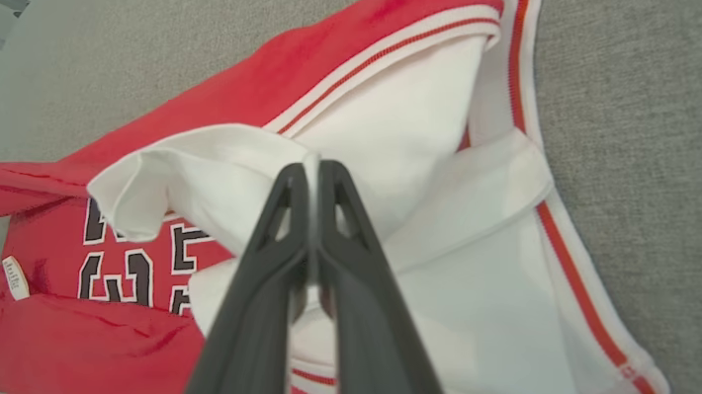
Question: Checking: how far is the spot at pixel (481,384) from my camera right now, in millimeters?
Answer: The spot at pixel (481,384) sits about 139 mm away.

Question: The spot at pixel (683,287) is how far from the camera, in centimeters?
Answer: It's about 13.7 cm away.

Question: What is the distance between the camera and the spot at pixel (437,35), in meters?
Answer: The depth is 0.145 m.

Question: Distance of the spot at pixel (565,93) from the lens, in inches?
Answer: It's 6.1 in away.

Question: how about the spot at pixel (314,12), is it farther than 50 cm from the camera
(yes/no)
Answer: no

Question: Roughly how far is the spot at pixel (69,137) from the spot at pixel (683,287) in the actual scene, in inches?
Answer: Best guess: 17.1 in.

